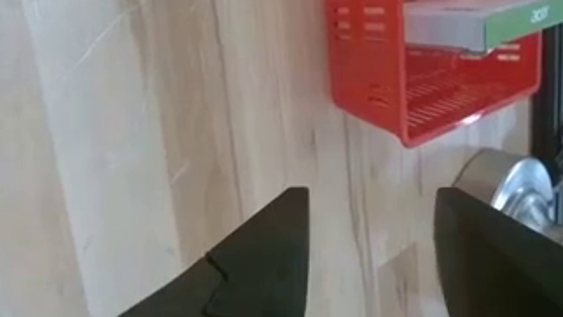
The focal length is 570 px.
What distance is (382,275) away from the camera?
0.366 metres

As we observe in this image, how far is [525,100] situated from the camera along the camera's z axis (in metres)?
0.473

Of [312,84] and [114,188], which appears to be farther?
[312,84]

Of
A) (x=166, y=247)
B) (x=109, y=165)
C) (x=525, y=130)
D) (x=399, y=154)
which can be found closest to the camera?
(x=109, y=165)

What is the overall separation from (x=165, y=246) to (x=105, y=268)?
0.027 metres

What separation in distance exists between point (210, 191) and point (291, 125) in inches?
2.19

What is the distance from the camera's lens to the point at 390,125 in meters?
0.262

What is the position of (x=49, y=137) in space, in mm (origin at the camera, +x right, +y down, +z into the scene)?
(-82, -8, 208)

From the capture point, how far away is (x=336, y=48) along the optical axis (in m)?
0.289

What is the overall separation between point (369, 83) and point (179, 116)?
0.091 m

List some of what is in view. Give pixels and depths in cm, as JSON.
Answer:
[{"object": "green-striped packet", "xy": [493, 16], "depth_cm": 23.8}]

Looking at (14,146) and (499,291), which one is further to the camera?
(14,146)

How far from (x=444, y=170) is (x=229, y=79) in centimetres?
20.5

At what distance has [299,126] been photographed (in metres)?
0.292

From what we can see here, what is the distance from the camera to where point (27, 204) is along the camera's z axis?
0.206m

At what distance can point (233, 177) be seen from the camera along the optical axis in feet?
0.879

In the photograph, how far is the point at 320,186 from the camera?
1.018ft

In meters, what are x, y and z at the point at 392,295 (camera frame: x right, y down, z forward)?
(0.074, 0.089, 0.377)
